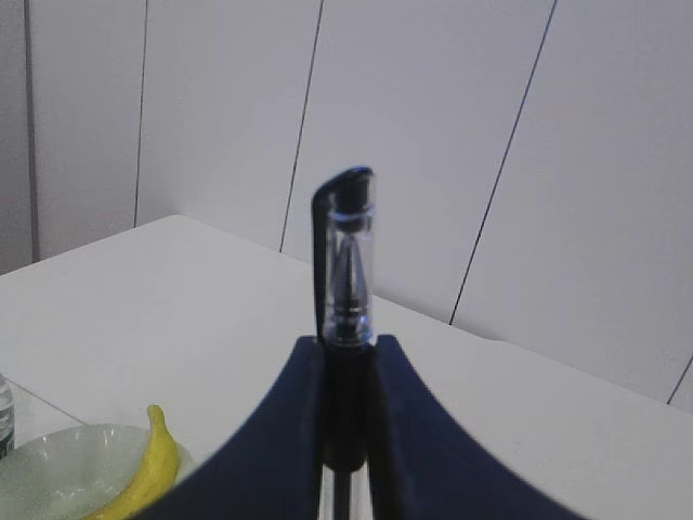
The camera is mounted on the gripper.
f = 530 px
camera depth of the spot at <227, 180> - 122cm
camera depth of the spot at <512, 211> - 95cm
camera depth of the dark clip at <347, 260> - 10cm
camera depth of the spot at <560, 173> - 90cm
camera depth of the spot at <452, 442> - 8cm
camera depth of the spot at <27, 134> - 147cm
